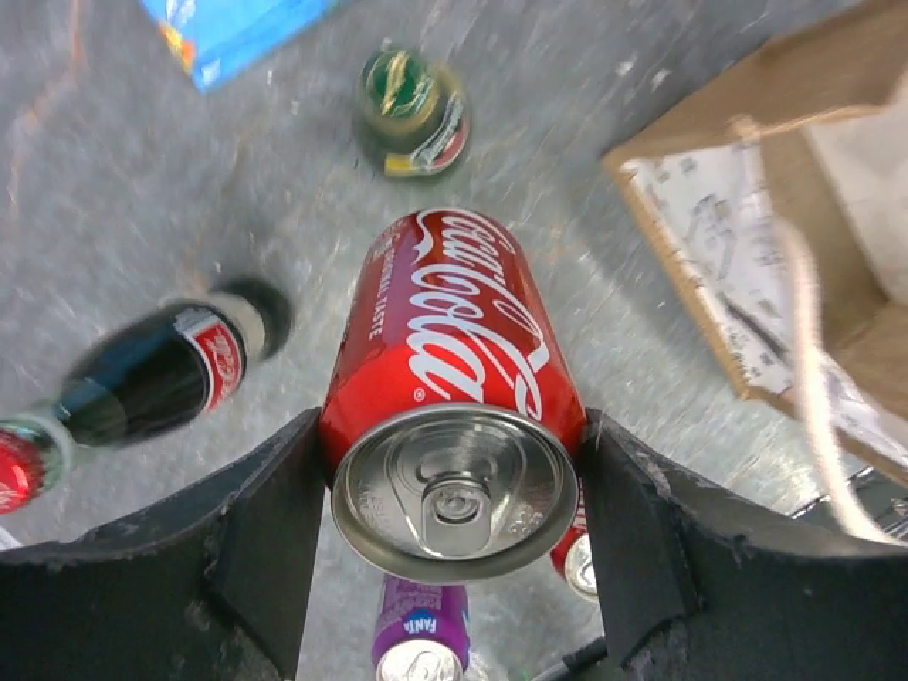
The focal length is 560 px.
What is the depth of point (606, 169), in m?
0.383
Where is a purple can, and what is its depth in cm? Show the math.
Position in the image: (420, 644)
Edge pixels: (376, 627), (466, 627)
Size in pixels = 466 - 376 = 90 px
True size ~ 5.8 cm
Depth = focal length * true size / size in pixels = 560 * 5.8 / 90 = 36.1 cm
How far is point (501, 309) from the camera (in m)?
0.130
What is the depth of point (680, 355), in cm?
41.9
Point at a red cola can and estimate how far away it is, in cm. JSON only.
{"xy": [451, 424], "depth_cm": 11.1}
